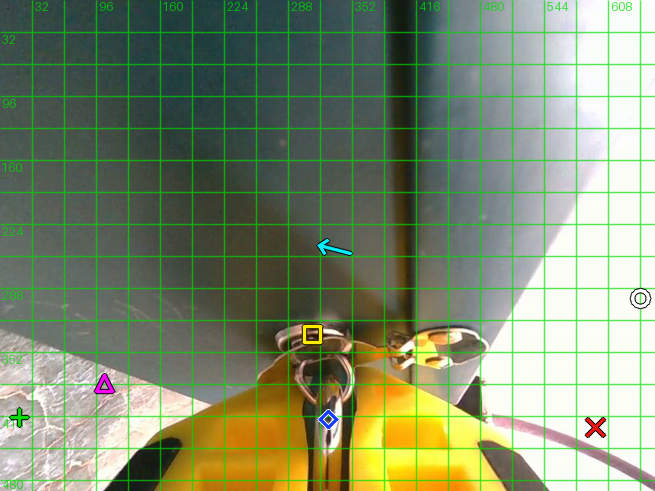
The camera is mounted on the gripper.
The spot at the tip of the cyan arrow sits 66 millimetres from the camera.
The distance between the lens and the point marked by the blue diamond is 63 millimetres.
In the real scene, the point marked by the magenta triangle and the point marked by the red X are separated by 601 millimetres, point to point.
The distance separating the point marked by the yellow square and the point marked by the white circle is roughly 624 millimetres.
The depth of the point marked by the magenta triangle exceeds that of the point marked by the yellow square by 54 millimetres.
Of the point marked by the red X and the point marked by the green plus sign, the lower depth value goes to the point marked by the green plus sign.
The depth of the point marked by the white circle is 533 millimetres.
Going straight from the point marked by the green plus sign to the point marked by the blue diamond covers 98 millimetres.
